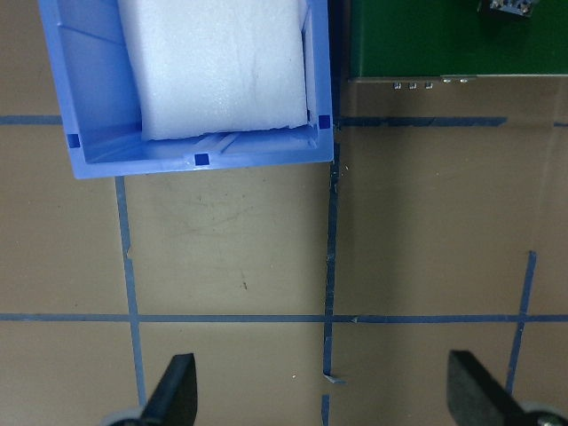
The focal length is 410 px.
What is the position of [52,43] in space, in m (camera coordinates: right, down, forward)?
(-0.167, -0.122, 0.293)

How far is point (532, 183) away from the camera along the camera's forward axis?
464 mm

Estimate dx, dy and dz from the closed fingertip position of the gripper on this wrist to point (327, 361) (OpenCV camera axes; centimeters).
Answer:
(4.1, 13.1, 36.8)

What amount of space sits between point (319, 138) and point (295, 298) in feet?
0.824

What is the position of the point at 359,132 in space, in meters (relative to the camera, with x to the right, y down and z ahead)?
(0.080, -0.089, 0.448)

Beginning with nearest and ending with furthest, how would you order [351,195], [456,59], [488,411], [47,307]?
[488,411], [456,59], [351,195], [47,307]

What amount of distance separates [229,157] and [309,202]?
0.571 feet

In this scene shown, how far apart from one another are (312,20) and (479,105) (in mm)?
242

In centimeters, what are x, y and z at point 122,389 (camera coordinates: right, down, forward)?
(-21.5, 22.9, 53.8)

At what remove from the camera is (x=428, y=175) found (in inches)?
18.16

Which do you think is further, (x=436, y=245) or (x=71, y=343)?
(x=71, y=343)

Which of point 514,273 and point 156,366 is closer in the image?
point 514,273

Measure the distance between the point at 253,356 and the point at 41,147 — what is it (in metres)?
0.349

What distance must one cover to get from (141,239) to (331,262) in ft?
0.737

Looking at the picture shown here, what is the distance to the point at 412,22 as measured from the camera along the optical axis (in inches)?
13.80

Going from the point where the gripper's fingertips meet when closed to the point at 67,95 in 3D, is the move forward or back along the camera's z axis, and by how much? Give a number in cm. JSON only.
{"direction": "forward", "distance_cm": 14.2}

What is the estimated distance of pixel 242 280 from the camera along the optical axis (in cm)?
49.6

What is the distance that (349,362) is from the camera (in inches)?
20.80

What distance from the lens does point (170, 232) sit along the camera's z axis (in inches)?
18.83

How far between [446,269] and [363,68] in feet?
0.872

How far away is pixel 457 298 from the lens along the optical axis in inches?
19.85

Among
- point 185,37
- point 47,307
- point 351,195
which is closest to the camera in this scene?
point 185,37

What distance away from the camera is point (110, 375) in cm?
53.2

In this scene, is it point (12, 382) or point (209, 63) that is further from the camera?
point (12, 382)

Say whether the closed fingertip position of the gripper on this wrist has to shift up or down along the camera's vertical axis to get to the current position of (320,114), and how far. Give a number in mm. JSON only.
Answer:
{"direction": "up", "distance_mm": 132}

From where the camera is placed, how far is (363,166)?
0.458m

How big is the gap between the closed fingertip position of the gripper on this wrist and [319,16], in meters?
0.235
